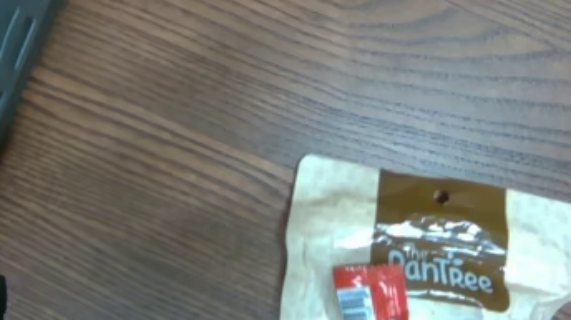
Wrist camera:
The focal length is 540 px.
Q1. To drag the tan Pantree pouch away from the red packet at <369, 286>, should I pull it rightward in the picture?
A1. Yes.

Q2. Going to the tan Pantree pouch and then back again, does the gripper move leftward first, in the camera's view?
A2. No.

